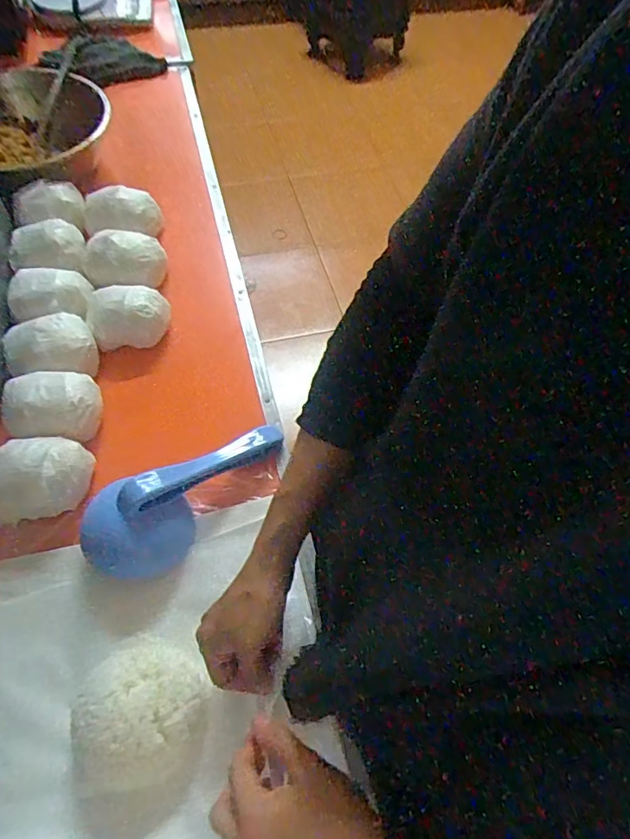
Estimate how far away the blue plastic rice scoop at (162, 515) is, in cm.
47.5
